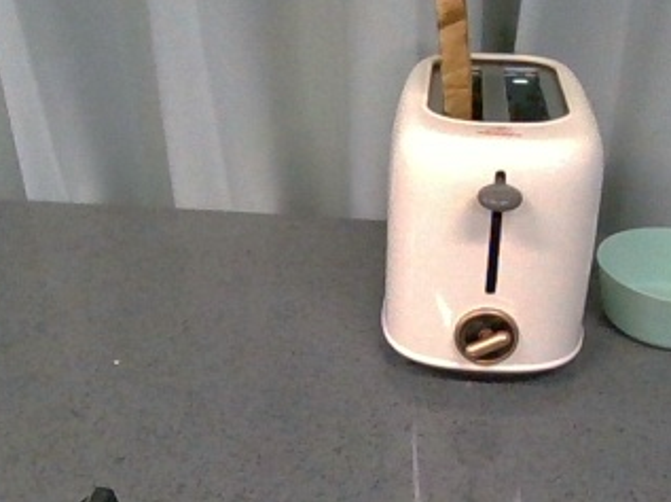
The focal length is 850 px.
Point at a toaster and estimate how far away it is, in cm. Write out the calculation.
Pixel: (494, 191)
Edges: (387, 207), (595, 219)
Apparent size = √((595 - 387)² + (219 - 207)²) = 208 px
Physical size ≈ 12.4 cm
Depth = focal length × physical size / apparent size = 850 × 12.4 / 208 = 50.7 cm
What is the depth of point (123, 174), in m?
0.809
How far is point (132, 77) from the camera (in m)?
0.750
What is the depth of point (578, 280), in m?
0.523
